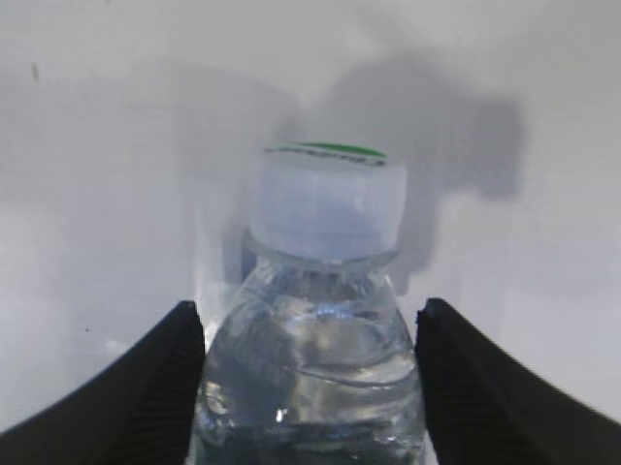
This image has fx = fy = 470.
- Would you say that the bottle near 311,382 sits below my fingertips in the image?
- Yes.
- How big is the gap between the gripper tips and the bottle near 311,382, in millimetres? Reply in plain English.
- The Euclidean distance from the gripper fingertips to the bottle near 311,382 is 27 mm.
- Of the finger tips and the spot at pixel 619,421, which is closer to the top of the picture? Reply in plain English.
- The finger tips are closer to the top edge than the spot at pixel 619,421.
